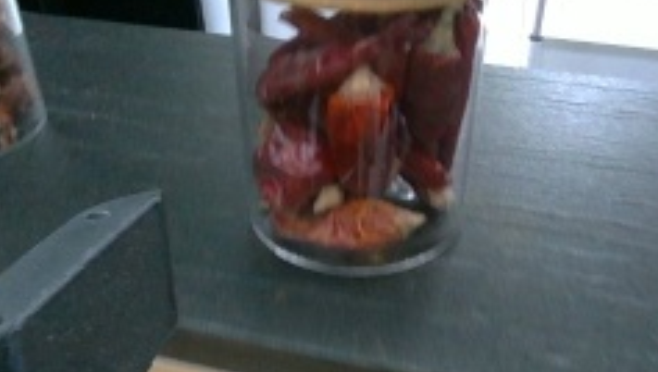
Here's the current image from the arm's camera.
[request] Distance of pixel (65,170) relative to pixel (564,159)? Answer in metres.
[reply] ~0.169 m
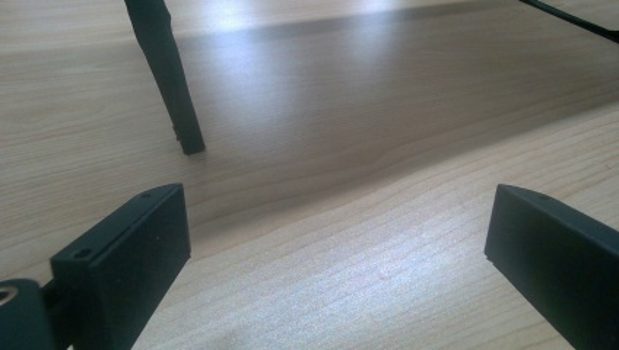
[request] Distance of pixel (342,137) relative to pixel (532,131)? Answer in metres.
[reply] ~0.107 m
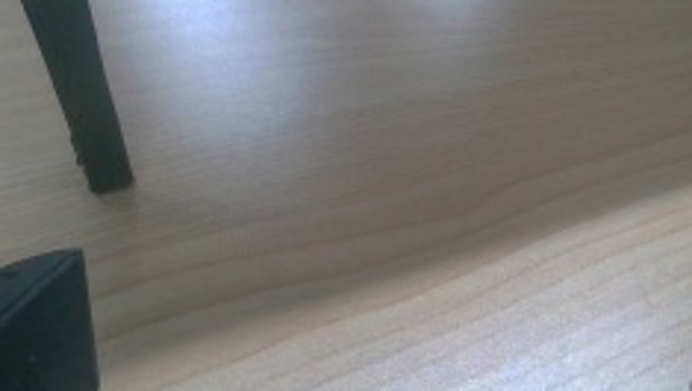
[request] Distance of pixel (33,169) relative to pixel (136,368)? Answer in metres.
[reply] ~0.069 m
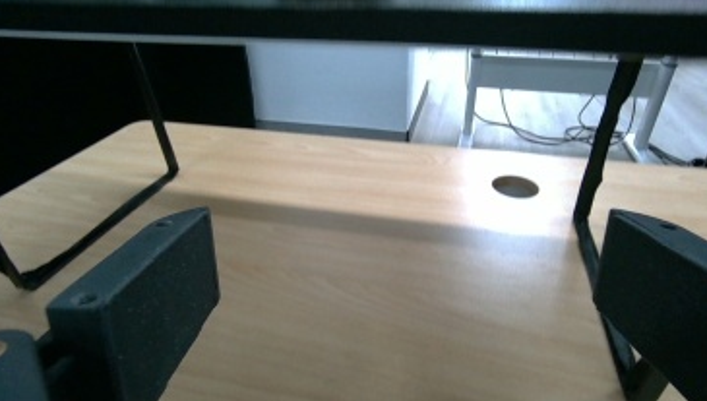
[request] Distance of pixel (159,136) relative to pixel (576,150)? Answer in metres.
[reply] ~1.924 m
